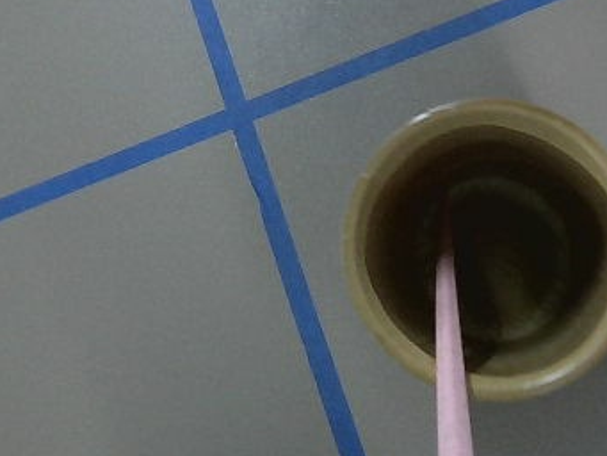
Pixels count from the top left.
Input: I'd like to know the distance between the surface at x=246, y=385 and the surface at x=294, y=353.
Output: 0.024 m.
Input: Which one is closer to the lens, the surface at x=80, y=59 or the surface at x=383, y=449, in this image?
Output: The surface at x=383, y=449.
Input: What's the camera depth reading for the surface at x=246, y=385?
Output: 0.360 m.
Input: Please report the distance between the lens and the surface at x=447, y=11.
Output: 0.362 m.
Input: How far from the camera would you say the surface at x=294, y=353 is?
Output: 0.358 m.
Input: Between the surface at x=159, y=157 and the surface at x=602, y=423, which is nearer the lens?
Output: The surface at x=602, y=423.
